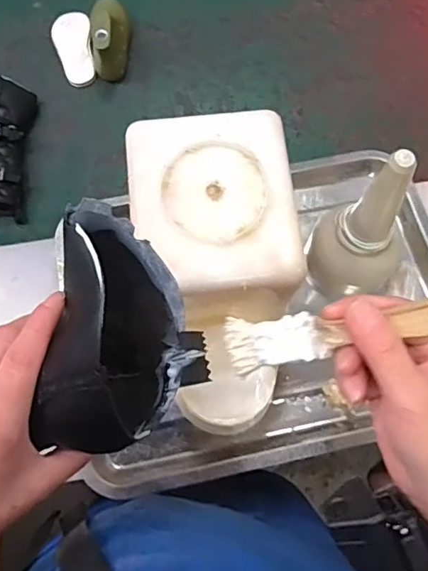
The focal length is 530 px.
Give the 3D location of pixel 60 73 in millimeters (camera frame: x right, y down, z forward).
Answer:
(-214, -296, 699)

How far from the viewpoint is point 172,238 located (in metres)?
0.39

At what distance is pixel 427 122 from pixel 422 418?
52.6 centimetres

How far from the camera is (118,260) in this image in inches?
12.83

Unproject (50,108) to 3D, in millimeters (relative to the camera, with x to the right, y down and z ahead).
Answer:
(-221, -239, 681)

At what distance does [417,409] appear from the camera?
25.9 cm

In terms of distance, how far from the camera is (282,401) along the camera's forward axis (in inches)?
20.57

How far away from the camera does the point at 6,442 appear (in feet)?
0.88

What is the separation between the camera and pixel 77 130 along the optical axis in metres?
0.67

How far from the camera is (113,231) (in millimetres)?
316

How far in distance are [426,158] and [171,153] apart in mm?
399

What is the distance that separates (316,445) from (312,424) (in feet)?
0.09

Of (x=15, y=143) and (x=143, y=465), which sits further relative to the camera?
(x=15, y=143)

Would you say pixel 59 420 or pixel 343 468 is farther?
pixel 343 468

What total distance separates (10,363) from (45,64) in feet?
1.89

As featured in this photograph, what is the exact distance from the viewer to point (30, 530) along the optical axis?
0.50m

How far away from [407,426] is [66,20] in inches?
27.64

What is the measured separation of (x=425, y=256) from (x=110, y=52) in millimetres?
477

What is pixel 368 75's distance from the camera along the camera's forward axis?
0.70 m

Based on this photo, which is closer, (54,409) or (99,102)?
(54,409)

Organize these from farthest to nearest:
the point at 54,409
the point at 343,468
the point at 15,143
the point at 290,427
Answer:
the point at 15,143 → the point at 290,427 → the point at 343,468 → the point at 54,409

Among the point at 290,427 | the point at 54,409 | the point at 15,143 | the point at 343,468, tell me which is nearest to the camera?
the point at 54,409

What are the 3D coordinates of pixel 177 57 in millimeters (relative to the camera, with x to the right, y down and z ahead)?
(-51, -319, 703)
